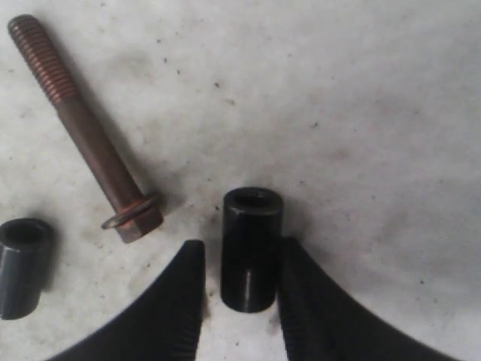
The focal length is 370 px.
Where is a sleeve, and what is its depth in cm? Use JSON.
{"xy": [252, 259], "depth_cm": 10.1}
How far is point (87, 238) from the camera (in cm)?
13.2
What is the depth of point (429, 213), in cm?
10.3
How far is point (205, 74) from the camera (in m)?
0.10
